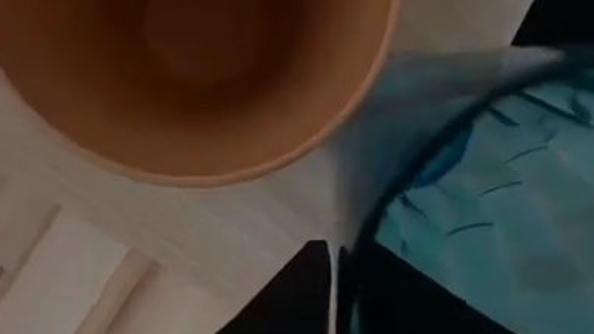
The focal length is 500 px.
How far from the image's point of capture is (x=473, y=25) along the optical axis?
0.790 feet

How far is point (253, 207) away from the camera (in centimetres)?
24.1

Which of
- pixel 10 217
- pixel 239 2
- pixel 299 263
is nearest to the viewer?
pixel 299 263

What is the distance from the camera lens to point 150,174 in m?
0.102

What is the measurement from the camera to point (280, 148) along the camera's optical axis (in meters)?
0.109

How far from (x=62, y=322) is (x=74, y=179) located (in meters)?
0.097

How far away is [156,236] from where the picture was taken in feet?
0.775

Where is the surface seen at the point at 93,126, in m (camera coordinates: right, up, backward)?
(-0.044, 0.009, -0.109)

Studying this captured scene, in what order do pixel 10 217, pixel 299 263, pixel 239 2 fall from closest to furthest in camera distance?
pixel 299 263
pixel 239 2
pixel 10 217

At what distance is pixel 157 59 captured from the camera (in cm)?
21.9

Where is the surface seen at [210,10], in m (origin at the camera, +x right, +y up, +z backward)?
(-0.038, 0.069, -0.221)

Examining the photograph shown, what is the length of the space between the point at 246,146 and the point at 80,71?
0.149 feet

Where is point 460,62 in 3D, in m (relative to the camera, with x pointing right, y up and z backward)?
(0.079, 0.051, -0.242)

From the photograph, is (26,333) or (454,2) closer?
(454,2)

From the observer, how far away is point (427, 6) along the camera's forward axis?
23.6 cm

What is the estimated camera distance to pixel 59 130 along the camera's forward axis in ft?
0.327

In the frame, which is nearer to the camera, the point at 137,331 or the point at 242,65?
the point at 242,65

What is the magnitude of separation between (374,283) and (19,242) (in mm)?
238

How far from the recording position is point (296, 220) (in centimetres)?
24.6

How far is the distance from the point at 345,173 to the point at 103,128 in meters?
0.148

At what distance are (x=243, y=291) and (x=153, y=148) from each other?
0.150 meters

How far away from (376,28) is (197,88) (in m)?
0.128

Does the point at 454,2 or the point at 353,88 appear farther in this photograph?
the point at 454,2
